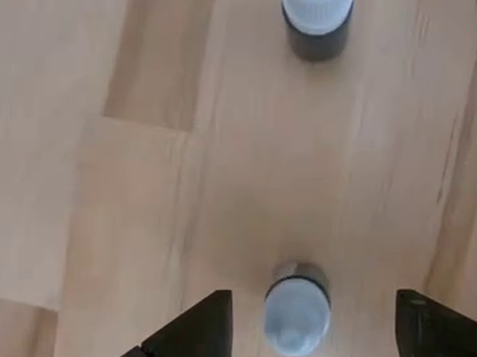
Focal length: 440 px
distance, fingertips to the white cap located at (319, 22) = 3 inches
